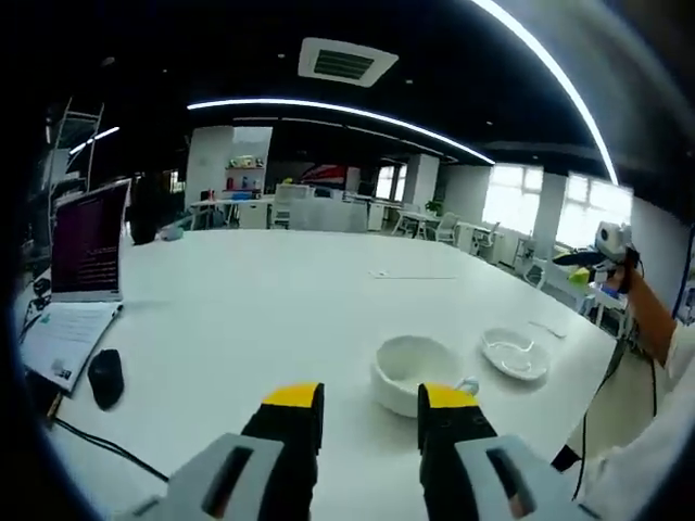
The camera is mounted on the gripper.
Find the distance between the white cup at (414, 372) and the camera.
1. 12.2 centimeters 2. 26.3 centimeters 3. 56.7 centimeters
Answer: 2
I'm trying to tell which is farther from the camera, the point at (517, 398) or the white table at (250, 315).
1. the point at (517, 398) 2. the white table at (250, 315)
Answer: 2
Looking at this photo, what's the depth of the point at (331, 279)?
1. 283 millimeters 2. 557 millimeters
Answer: 2
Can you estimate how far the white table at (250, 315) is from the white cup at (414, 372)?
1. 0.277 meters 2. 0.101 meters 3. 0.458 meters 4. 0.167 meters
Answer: 1
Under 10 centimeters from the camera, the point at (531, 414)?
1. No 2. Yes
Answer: 1
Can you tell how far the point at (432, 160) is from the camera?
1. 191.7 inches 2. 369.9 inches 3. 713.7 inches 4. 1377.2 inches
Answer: 1
